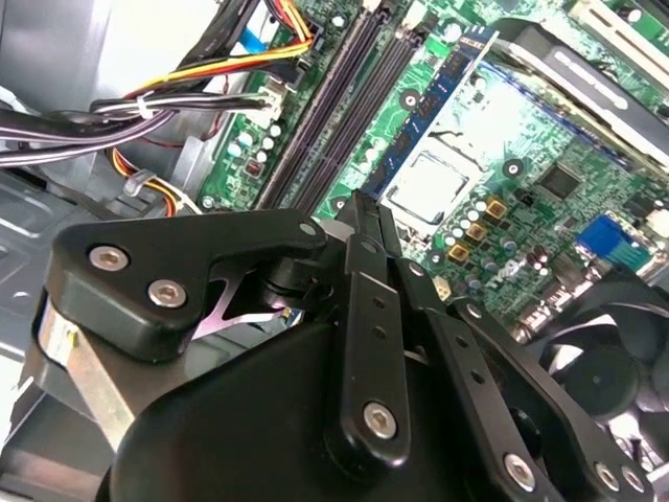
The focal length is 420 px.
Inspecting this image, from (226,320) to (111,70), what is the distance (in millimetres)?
220

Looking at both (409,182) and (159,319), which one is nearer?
(159,319)

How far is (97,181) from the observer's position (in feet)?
0.794

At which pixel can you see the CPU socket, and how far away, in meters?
(428, 192), 0.252 meters

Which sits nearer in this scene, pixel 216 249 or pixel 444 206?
pixel 216 249

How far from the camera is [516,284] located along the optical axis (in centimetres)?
29.0

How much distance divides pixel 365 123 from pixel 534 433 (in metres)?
0.180

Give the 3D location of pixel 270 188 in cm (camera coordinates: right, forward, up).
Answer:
(-3.8, 24.8, 3.5)

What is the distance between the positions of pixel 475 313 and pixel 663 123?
120 millimetres

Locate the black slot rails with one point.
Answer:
[319,126]

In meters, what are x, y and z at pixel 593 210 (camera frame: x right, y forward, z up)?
(0.164, 0.259, 0.023)

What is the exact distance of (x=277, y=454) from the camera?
6.0cm

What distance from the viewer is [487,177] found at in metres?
0.251

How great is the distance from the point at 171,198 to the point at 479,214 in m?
0.190

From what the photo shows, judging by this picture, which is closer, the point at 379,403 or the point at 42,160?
the point at 379,403

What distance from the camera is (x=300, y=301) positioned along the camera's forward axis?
4.56 inches

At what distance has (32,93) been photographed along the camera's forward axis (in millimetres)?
257

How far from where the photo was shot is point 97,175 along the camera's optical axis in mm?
241

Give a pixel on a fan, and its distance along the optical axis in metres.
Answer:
(612, 366), 0.195 metres

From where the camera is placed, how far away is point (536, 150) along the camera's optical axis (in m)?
0.241
